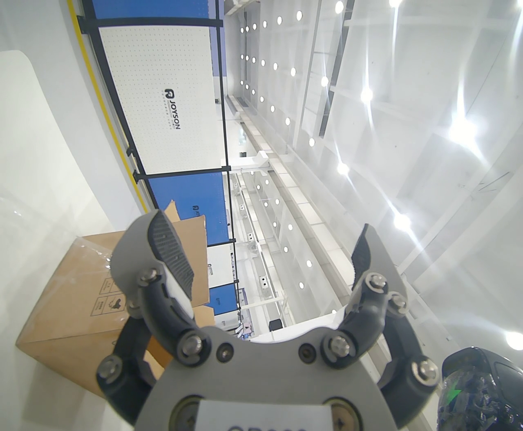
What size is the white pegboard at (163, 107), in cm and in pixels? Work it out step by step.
Actual span: about 143.0 cm
Opposite edges: (153, 25), (171, 171)
Span in the image = sqrt((171 - 153)^2 + (171 - 25)^2) = 147 px
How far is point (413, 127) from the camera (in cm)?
262.3
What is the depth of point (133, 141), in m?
2.13
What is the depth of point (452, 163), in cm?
224.5
